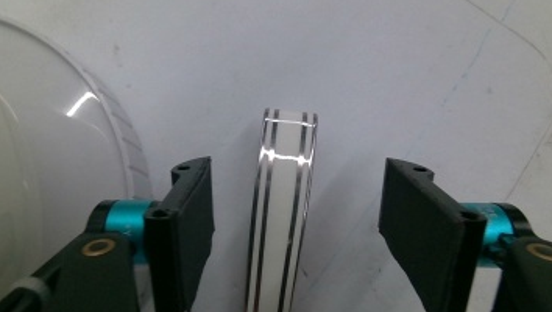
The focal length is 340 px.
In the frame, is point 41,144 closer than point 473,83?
Yes

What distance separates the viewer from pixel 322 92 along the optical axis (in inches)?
5.12

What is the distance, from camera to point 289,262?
0.101 metres

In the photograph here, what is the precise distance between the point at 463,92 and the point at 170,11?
0.393 feet

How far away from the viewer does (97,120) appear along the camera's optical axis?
11.1 cm

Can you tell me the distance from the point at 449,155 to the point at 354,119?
37 millimetres

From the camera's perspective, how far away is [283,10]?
0.456 feet

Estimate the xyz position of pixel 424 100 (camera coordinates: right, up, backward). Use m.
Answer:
(0.056, 0.021, -0.130)

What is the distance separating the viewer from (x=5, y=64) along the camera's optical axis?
115 millimetres

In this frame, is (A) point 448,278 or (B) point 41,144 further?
(B) point 41,144

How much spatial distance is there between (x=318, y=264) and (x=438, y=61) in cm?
9.1

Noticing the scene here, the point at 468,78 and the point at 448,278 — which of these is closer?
the point at 448,278

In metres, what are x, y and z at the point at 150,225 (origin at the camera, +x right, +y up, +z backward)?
(-0.025, -0.014, -0.065)

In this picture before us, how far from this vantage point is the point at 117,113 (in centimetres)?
11.9

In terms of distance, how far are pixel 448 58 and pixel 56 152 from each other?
0.146m

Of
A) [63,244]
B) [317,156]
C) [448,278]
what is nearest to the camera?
[448,278]

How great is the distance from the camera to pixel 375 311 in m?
0.110

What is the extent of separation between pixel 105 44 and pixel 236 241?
93 millimetres

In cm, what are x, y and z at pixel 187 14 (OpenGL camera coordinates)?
(-3.6, 5.7, -13.8)

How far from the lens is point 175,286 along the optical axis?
0.224 feet

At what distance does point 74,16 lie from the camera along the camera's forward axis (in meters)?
0.137

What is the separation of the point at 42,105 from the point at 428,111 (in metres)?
0.136

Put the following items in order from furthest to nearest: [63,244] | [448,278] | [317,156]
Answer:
[317,156], [63,244], [448,278]
